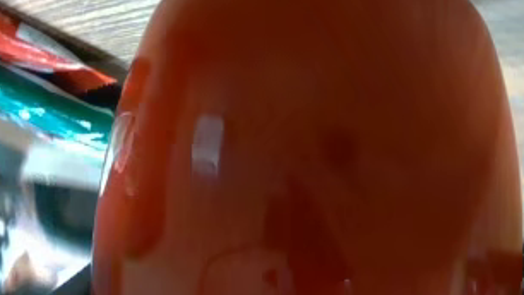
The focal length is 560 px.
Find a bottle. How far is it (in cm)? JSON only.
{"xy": [309, 227], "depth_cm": 6.2}
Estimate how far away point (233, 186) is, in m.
0.065
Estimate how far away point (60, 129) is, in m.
0.203
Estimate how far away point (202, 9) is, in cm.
7.3
